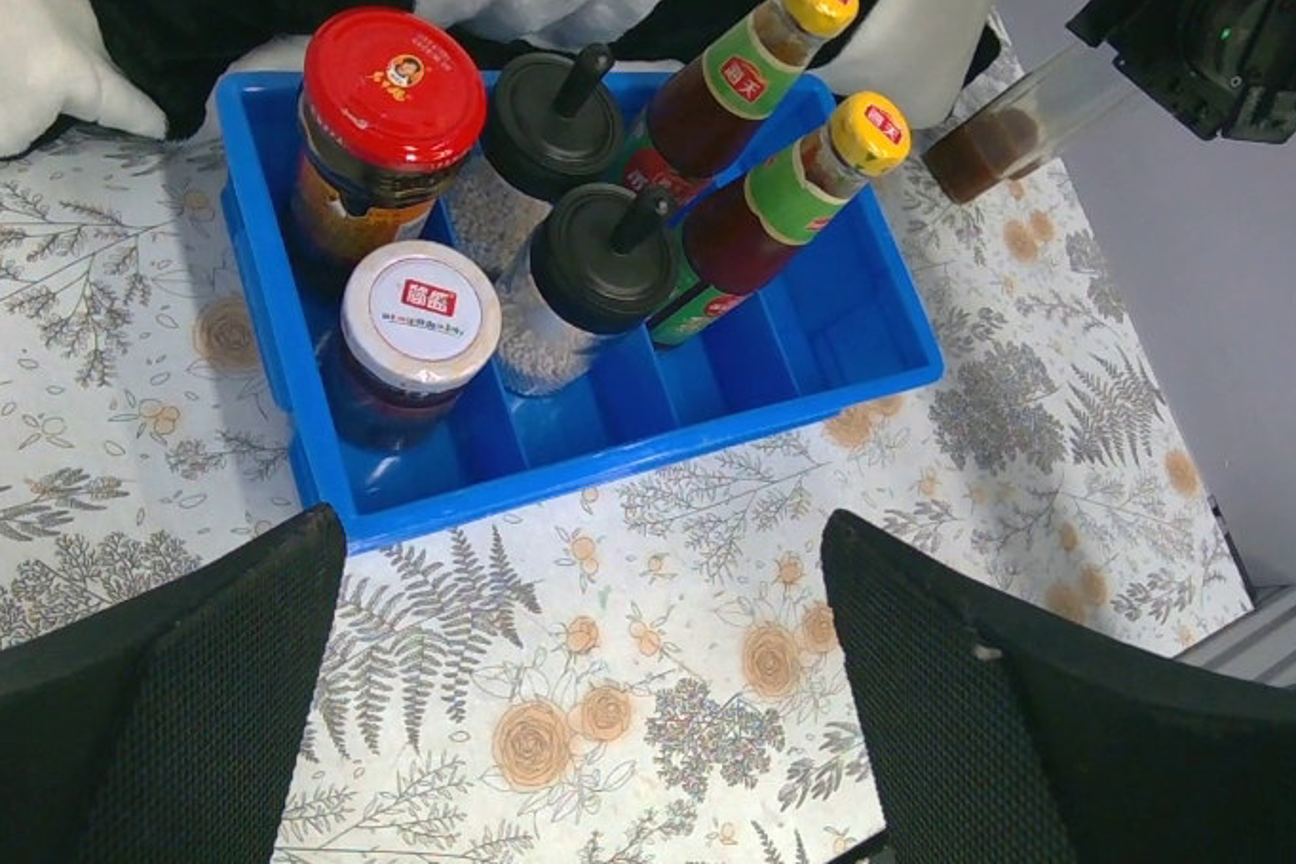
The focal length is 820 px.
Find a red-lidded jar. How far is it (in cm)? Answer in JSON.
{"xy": [394, 95], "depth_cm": 29.0}
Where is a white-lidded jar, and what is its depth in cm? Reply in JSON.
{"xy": [411, 346], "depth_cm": 30.9}
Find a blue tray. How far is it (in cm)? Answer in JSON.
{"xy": [819, 346], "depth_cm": 52.5}
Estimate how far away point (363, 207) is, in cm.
32.1
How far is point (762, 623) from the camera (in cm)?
46.2
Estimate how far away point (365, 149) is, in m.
0.285
